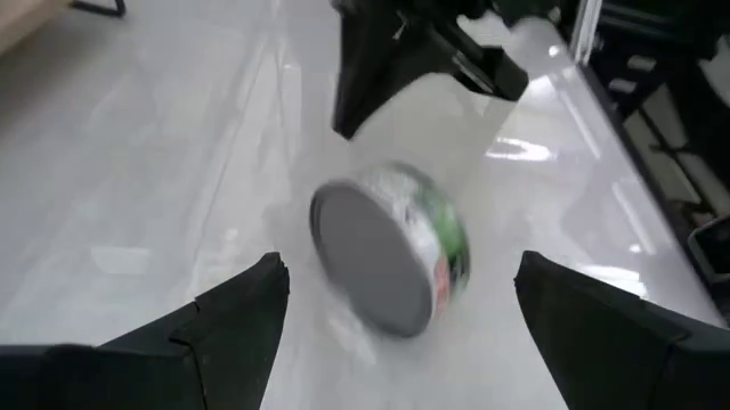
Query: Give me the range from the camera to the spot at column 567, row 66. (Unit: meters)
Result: I'd estimate 0.495 m.
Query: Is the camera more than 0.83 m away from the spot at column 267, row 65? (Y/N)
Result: N
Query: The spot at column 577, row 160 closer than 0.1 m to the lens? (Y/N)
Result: N
